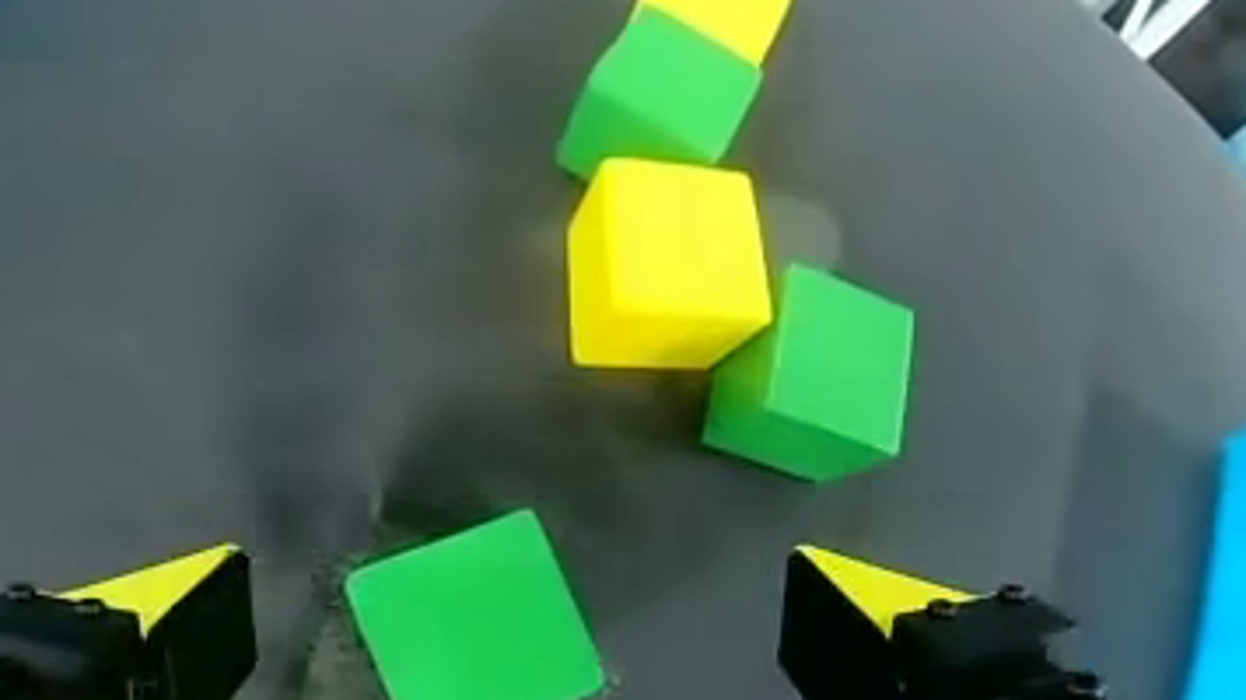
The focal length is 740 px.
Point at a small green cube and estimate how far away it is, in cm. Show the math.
Pixel: (666, 96)
Edges: (588, 78), (725, 147)
Span in pixels = √((725 - 588)² + (147 - 78)²) = 153 px
Real span ≈ 2.9 cm
Depth = focal length × real span / span in pixels = 740 × 2.9 / 153 = 14.0 cm
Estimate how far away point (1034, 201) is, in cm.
18.7
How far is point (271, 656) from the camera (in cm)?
11.2
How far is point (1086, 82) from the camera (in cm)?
22.1
